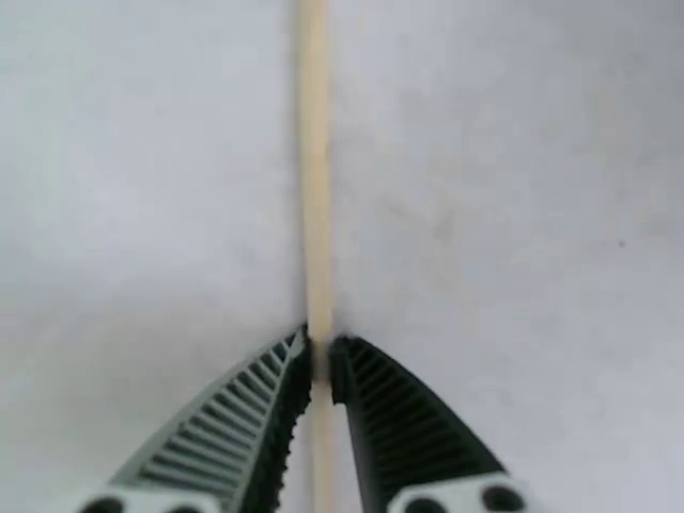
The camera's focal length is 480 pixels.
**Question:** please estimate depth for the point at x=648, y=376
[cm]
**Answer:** Estimated at 14.6 centimeters.

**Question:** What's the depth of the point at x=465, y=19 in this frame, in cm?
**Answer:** I'd say 10.4 centimeters.

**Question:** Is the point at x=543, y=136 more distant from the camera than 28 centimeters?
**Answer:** No

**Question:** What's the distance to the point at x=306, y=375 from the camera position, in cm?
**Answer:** 12.1 centimeters.

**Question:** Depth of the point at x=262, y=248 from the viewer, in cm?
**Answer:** 12.7 centimeters or so.

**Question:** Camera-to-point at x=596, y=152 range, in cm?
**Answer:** Maybe 11.7 centimeters.

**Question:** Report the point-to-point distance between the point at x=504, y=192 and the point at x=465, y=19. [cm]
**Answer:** About 4.1 centimeters, straight-line.

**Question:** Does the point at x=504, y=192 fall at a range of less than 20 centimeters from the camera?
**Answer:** Yes

